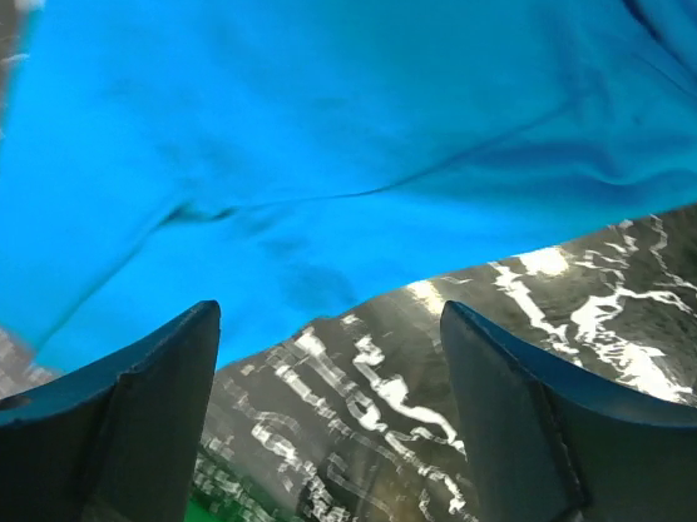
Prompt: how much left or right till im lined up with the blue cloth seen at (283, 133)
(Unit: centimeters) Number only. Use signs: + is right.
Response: -2.1

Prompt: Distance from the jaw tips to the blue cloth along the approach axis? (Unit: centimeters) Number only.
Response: 10.8

